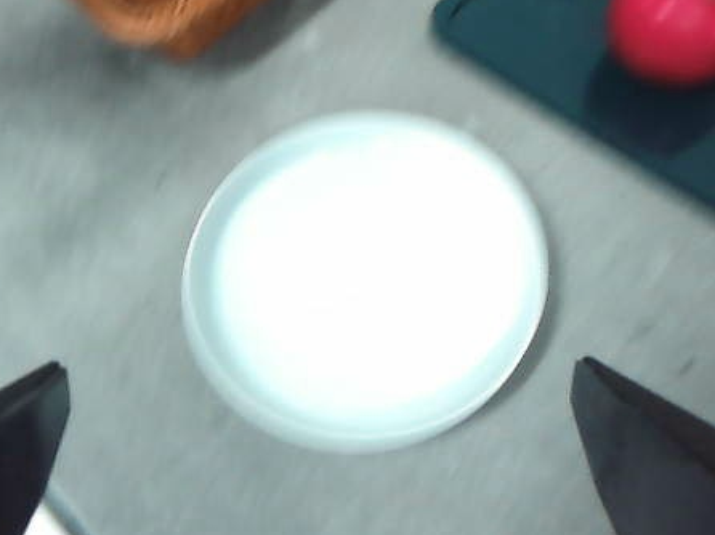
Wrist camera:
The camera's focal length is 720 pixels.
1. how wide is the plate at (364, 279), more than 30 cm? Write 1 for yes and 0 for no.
0
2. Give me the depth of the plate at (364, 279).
Estimated at 38.5 cm.
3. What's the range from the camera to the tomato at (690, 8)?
Roughly 36.1 cm from the viewpoint.
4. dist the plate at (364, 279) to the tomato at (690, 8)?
Somewhere around 21.2 cm.
